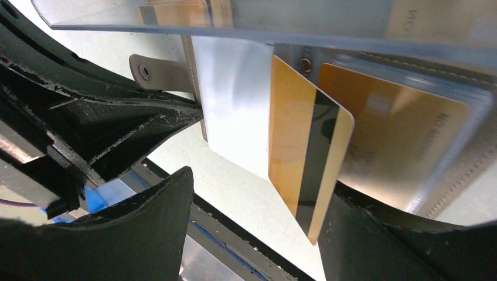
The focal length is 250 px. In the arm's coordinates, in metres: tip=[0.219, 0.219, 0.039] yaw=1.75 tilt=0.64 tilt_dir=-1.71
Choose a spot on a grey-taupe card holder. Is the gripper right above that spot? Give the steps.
Grey-taupe card holder: at (463, 170)
Where the gripper would land: (263, 156)
Offset right in the image ~ 0.091 m
Offset up in the image ~ 0.032 m, after correcting for the viewing angle (in raw pixels, the point is below the landing spot)
Image right, in the arm's axes = (cos(yaw), sin(yaw)) = (cos(1.75), sin(1.75)) = (-0.178, 0.984)
Image up, in the arm's axes = (-sin(yaw), cos(yaw)) = (-0.984, -0.178)
Move = offset right * image right + offset up * image up = 0.091 * (-0.178, 0.984) + 0.032 * (-0.984, -0.178) = (-0.048, 0.084) m
New position = tip + move = (0.219, 0.219) + (-0.048, 0.084) = (0.171, 0.303) m
Length of the move = sqrt((-0.048)**2 + 0.084**2) = 0.097 m
Lined up (within 0.02 m)? 0.097 >= 0.02, so no
